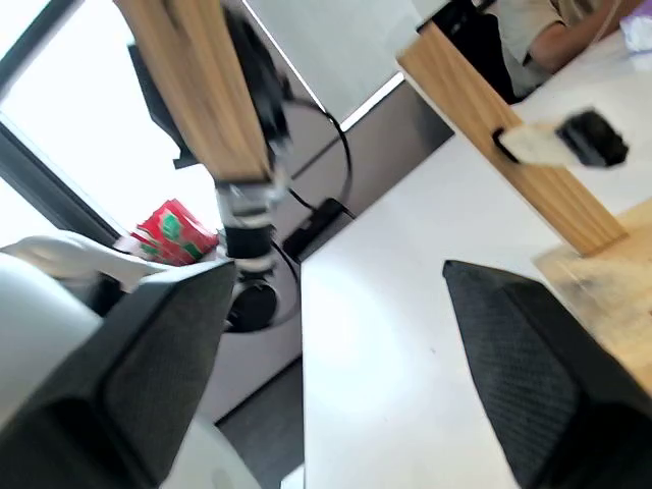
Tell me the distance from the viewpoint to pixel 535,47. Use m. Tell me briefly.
Pixel 535,47 lies at roughly 0.852 m from the camera.
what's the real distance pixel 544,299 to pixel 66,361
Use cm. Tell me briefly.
The actual distance between pixel 544,299 and pixel 66,361 is close to 9.0 cm.
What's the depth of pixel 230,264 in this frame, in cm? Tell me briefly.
In this image, the depth of pixel 230,264 is roughly 9.6 cm.
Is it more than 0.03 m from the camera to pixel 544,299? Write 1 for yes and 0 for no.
1
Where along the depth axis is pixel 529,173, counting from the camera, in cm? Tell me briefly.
The camera is separated from pixel 529,173 by 25.6 cm.
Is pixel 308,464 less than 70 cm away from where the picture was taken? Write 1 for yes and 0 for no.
1
